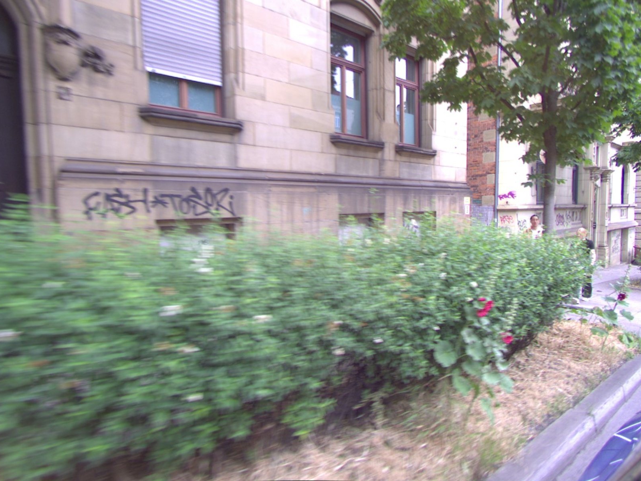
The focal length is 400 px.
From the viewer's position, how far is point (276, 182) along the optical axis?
18.1 feet

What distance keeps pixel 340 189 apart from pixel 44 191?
4.00 meters

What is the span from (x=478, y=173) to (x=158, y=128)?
10101 millimetres

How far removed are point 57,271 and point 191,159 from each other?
12.2 feet

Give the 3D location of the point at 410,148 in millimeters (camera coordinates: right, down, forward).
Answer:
(1720, -1692, 7679)

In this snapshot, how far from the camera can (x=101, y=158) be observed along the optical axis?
13.5 ft

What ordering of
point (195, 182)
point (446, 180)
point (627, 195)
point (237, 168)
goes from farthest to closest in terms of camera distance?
point (627, 195), point (446, 180), point (237, 168), point (195, 182)

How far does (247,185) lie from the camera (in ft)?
17.2

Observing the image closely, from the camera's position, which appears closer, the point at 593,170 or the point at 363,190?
the point at 363,190

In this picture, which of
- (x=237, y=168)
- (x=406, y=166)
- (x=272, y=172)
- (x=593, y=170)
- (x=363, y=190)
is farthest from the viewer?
(x=593, y=170)

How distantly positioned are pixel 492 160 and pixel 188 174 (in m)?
9.79

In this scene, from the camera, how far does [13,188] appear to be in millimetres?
3941

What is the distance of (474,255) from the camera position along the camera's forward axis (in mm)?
2765

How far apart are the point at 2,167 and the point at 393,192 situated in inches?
224

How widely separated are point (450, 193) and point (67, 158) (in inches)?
281

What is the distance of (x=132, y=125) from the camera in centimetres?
434

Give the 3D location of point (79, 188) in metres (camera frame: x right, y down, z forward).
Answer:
(-2.43, -0.50, 3.92)

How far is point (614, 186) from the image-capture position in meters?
18.2

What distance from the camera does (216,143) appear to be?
16.5 ft

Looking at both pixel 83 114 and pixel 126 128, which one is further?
pixel 126 128

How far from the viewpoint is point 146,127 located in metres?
4.42

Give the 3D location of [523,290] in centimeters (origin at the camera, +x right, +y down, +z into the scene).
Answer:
(478, 113, 957)
